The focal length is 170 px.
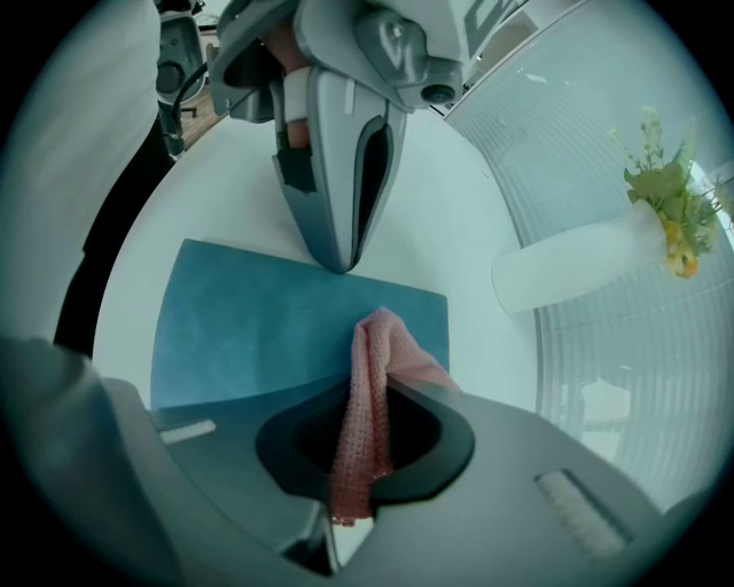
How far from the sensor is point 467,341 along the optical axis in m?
0.180

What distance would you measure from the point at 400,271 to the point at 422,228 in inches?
2.80

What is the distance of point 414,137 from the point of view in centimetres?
27.5

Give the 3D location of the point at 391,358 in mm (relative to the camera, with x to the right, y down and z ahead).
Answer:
(14, 46, 112)

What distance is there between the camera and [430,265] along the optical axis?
0.596ft

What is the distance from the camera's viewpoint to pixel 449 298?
18.2cm

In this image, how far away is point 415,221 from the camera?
0.190 m

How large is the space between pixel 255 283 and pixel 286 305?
2.4 centimetres

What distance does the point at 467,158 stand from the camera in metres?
0.388

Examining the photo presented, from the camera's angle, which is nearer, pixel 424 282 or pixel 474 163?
pixel 424 282

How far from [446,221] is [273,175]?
0.215 metres

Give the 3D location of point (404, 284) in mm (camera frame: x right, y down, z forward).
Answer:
(31, -5, 157)

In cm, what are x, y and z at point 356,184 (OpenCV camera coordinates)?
(-0.7, -5.4, 8.0)

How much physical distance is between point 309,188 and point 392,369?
0.376ft

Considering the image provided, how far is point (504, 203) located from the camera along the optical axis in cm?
41.7

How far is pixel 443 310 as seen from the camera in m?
0.161

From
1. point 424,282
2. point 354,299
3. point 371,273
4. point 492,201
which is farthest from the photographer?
point 492,201

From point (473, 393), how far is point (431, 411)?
0.515 feet

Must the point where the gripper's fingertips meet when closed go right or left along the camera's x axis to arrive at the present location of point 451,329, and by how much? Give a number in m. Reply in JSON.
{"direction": "right", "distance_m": 0.092}

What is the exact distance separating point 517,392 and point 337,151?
382mm

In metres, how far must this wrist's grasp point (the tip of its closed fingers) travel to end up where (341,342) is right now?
0.023

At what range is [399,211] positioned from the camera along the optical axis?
0.599ft

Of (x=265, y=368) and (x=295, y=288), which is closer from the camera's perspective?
(x=265, y=368)

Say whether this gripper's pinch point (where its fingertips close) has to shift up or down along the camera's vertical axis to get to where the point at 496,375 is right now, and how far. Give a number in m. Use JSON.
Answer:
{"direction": "down", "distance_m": 0.063}

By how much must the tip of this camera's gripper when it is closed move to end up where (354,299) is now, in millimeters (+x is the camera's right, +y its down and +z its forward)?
(-4, -46, 17)

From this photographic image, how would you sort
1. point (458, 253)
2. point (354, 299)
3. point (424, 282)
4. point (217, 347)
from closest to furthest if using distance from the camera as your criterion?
1. point (217, 347)
2. point (354, 299)
3. point (424, 282)
4. point (458, 253)
